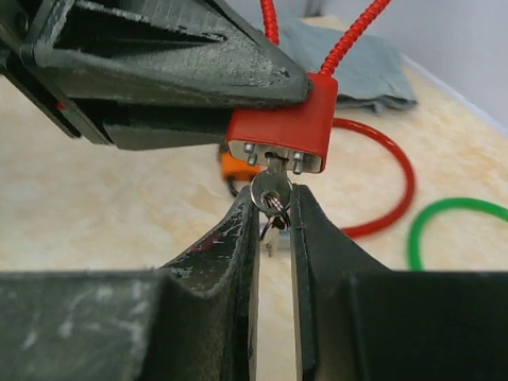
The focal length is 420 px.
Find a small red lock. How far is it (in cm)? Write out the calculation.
Pixel: (292, 135)
Edges: (235, 111), (330, 128)
Apparent size = sqrt((330 - 235)^2 + (128 - 111)^2) = 97 px
Physical size ≈ 3.1 cm
Depth = focal length * physical size / apparent size = 420 * 3.1 / 97 = 13.4 cm
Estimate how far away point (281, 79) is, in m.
0.134
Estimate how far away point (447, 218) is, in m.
0.471
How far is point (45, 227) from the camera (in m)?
0.362
